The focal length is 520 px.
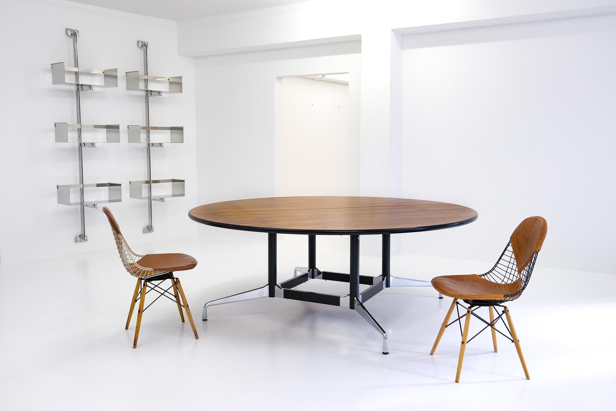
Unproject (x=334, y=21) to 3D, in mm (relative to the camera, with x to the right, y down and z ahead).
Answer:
(279, -1948, 5543)

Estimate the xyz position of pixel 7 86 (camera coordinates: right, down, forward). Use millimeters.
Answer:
(-2926, -1158, 5094)

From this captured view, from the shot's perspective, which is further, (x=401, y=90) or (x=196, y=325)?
(x=401, y=90)

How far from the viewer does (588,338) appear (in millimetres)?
3191

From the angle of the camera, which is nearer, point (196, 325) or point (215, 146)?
point (196, 325)

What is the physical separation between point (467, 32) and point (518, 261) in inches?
121

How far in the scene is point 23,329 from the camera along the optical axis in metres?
3.33

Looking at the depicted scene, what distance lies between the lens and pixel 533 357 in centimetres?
289

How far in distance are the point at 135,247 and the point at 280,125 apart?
7.37 ft

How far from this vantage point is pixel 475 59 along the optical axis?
515 centimetres

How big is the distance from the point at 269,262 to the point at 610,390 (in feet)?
6.73

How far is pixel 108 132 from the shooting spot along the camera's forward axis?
19.0 feet

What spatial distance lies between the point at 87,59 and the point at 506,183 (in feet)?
15.1

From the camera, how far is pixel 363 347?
119 inches

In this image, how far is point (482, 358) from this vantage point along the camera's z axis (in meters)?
2.87

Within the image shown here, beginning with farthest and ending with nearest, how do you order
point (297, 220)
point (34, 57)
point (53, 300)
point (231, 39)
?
1. point (231, 39)
2. point (34, 57)
3. point (53, 300)
4. point (297, 220)

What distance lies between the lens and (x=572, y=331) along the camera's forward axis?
3.31 m

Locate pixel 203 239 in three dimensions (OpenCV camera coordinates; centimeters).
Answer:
(-131, 43, 657)

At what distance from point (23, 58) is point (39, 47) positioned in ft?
0.68

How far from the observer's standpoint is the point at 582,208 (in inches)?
191

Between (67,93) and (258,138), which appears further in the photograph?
(258,138)

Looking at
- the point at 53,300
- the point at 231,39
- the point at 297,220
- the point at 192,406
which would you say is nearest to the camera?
the point at 192,406

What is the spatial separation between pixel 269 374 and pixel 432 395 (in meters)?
0.82
